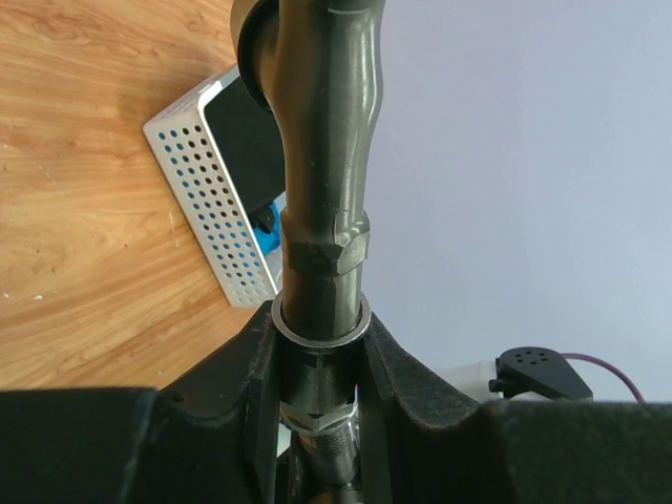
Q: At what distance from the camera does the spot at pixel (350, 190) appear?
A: roughly 0.089 meters
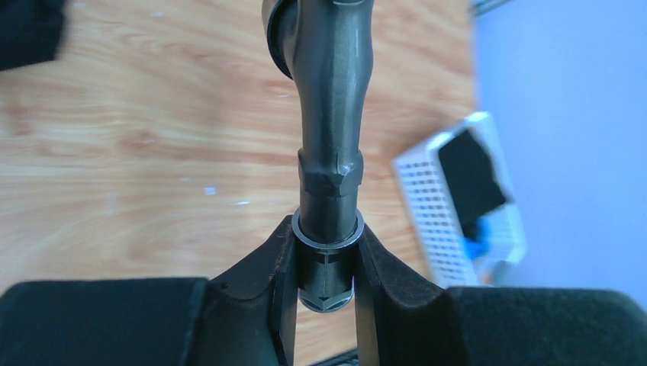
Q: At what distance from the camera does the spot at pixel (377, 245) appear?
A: roughly 0.108 meters
